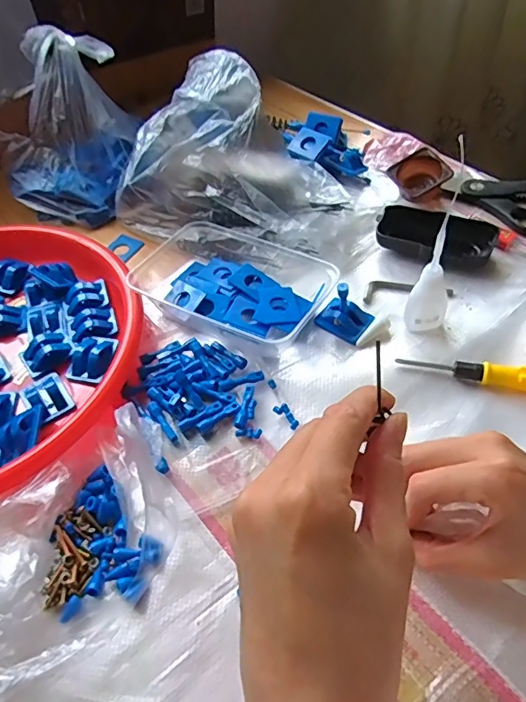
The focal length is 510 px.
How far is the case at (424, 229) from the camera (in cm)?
49.1
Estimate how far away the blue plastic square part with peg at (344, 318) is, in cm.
43.5
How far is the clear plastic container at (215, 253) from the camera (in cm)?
47.8
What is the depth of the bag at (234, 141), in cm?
50.7
